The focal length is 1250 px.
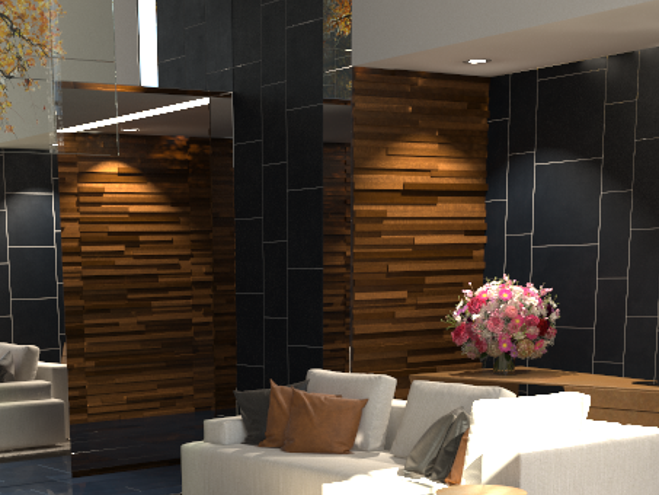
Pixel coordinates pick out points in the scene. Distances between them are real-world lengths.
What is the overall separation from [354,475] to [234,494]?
1.08 metres

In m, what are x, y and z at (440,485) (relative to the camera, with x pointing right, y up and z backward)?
(0.56, -1.17, -6.24)

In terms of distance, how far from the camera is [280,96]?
9599 mm

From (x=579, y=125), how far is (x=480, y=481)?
3.82 metres

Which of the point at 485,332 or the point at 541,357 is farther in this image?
the point at 541,357

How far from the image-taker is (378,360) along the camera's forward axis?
914cm

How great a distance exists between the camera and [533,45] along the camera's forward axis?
27.9 feet

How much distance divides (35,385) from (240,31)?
3.08 metres

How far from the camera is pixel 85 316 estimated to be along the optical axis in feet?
40.8

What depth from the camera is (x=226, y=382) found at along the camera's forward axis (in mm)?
10139

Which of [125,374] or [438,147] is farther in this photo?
[125,374]

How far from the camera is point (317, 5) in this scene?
9283mm

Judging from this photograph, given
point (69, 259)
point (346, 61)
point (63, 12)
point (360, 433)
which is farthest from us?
point (69, 259)

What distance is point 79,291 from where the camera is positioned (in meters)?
12.4

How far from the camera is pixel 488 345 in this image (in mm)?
8699

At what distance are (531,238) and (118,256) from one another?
480 cm

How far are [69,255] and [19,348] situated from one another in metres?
3.62

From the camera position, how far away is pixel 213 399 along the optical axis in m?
13.4

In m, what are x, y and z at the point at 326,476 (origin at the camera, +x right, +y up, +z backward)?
(0.00, -1.22, -6.78)

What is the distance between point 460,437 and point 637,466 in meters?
0.86

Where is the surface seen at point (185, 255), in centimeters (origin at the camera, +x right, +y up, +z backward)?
(-149, -8, -1323)

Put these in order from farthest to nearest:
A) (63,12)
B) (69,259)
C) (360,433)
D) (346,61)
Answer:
(69,259), (346,61), (63,12), (360,433)
